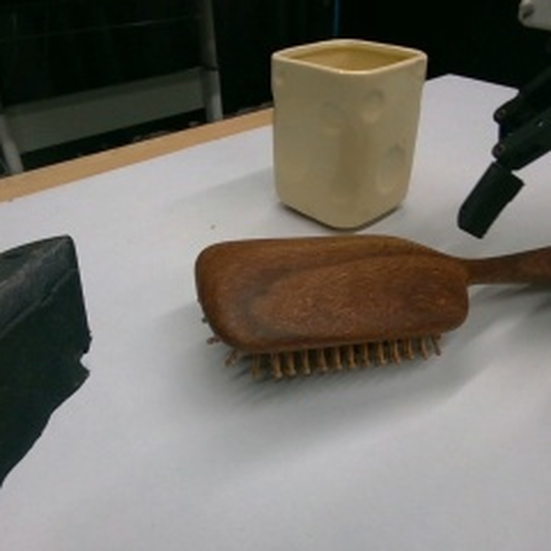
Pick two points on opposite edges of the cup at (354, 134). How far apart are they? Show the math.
Actual size: about 9.7 cm
Edge pixels: (274, 134), (416, 134)
Apparent size = 416 - 274 = 142 px
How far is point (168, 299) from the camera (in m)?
0.292
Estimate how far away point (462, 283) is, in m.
0.243
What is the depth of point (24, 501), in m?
0.188
